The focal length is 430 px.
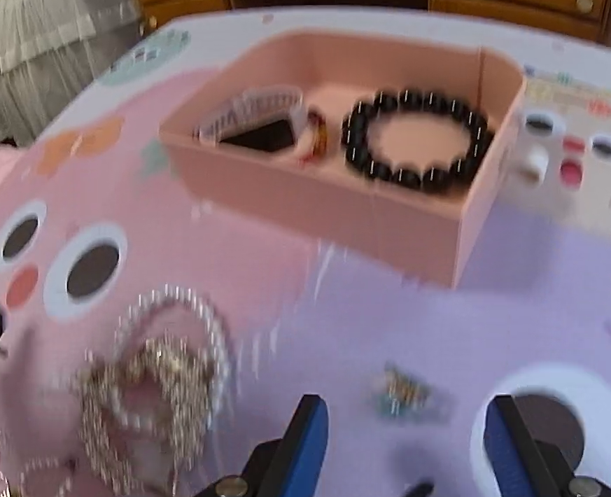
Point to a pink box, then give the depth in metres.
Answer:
[334,204], 0.178 metres

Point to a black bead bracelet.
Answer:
(415,141)

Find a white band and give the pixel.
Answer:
[250, 116]

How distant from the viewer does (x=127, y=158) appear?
0.30 metres

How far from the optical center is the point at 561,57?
287mm

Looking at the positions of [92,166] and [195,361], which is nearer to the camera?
[195,361]

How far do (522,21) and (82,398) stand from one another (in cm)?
85.5

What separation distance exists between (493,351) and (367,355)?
0.05 metres

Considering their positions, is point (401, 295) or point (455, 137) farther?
point (455, 137)

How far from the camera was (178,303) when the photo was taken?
0.21 meters

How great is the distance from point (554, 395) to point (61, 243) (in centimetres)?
30.1

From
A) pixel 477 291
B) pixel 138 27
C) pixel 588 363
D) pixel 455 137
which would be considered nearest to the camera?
pixel 588 363

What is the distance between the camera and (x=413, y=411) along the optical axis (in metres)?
0.15

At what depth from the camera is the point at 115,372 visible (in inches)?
7.10

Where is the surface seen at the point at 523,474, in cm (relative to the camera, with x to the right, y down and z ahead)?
(4.2, 4.6, 6.9)

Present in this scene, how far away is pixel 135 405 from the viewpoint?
17.4cm

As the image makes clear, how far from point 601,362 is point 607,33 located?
2.464 feet

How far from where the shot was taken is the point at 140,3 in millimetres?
1040

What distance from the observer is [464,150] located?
0.739 ft

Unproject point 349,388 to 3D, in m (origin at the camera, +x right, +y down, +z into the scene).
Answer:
(0.016, 0.055, 0.161)

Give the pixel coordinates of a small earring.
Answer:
(404, 393)
